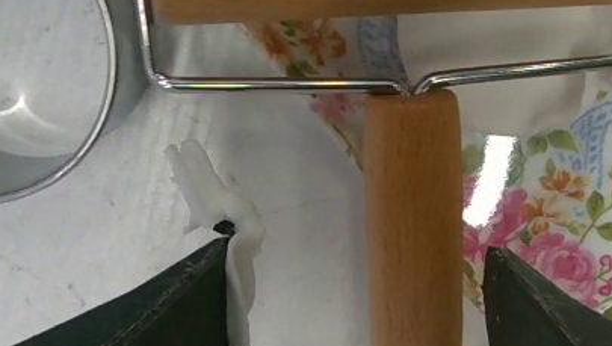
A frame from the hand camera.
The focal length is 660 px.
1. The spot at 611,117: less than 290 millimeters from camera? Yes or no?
yes
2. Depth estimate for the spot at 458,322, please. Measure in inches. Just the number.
6.1
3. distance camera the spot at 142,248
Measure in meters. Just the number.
0.190
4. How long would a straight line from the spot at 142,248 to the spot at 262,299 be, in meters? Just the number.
0.037
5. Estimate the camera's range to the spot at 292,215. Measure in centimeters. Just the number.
18.4
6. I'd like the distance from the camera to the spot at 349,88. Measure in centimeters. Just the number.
16.6
